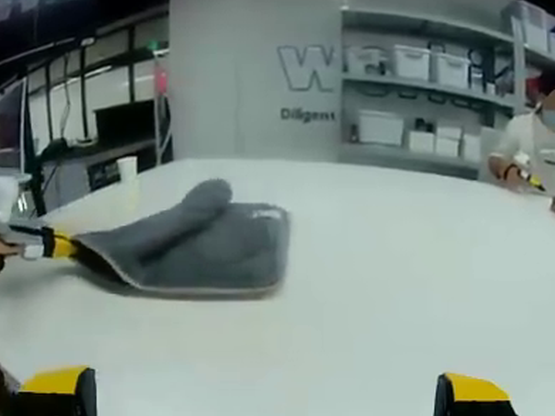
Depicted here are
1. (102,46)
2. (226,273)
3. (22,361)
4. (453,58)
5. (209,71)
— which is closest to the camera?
(22,361)

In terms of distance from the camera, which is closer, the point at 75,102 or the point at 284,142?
the point at 284,142

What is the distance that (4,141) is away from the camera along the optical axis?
53.5 cm

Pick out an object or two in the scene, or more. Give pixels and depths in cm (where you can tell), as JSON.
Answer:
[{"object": "seated person", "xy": [545, 148]}, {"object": "paper cup", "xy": [127, 171], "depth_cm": 91.1}]

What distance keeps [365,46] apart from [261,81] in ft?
3.466

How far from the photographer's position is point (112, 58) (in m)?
3.286

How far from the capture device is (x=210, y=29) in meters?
2.552

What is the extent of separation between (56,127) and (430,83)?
5051 mm

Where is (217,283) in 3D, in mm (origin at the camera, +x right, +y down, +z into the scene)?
(-73, 93, 357)

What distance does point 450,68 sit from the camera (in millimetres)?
1808

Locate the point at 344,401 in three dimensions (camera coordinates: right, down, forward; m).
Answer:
(0.060, 0.160, 0.210)

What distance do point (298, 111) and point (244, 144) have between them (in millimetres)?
630

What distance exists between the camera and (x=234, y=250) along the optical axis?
1.452 feet

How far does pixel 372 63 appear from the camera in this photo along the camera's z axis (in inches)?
80.11

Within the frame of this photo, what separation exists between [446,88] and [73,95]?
4.715m

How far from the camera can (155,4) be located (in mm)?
2884

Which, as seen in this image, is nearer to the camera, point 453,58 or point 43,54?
point 43,54

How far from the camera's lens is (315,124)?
9.155 ft
